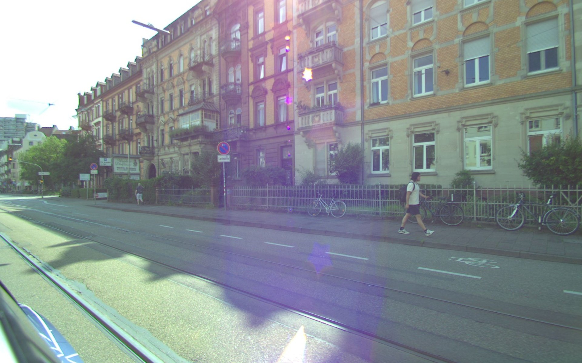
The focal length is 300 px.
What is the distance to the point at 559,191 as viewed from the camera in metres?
9.80

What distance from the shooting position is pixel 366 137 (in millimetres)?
18193

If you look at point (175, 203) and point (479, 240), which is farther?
point (175, 203)

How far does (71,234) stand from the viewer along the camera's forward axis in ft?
33.0

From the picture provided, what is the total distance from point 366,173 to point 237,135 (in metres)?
11.4

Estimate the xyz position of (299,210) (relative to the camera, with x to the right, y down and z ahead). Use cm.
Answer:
(60, 140, 1423)

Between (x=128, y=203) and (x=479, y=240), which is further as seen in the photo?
(x=128, y=203)

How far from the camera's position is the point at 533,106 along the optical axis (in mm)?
13028

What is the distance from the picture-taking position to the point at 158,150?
35795 mm

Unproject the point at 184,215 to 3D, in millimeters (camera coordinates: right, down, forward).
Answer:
(-5551, 1842, 16430)

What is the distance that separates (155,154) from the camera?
36379 millimetres

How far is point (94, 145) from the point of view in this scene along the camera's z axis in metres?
43.3

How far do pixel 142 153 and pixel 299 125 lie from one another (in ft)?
84.5

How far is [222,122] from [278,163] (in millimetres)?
8014

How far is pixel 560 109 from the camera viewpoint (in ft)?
40.8

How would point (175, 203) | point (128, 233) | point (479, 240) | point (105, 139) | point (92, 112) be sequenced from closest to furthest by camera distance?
1. point (479, 240)
2. point (128, 233)
3. point (175, 203)
4. point (105, 139)
5. point (92, 112)

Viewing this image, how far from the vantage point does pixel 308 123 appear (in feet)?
65.0

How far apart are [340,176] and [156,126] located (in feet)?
86.1

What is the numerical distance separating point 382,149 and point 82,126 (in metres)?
54.7

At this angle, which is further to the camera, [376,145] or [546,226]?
[376,145]

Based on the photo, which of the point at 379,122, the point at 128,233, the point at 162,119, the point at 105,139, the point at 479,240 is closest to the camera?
the point at 479,240

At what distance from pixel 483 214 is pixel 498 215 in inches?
14.9

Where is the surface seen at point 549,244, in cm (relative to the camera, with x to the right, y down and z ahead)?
(610, 145, 701)
